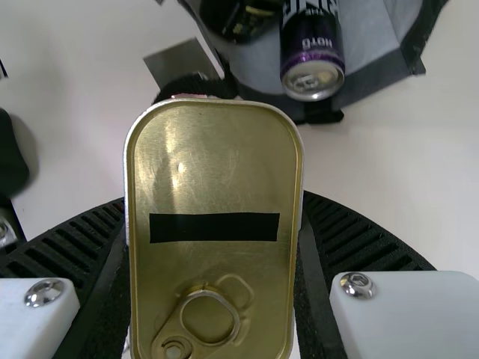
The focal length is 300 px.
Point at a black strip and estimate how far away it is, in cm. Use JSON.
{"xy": [214, 227], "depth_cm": 9.3}
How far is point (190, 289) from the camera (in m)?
0.094
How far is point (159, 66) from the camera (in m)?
0.297
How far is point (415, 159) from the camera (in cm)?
29.4
